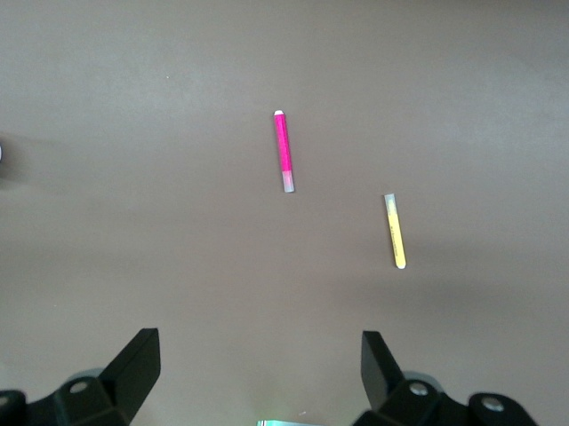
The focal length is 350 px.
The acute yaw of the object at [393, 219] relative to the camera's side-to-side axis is 77 degrees.
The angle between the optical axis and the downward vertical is 10 degrees.
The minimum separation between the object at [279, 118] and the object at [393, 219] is 153 millimetres.
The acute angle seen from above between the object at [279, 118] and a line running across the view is 83 degrees.
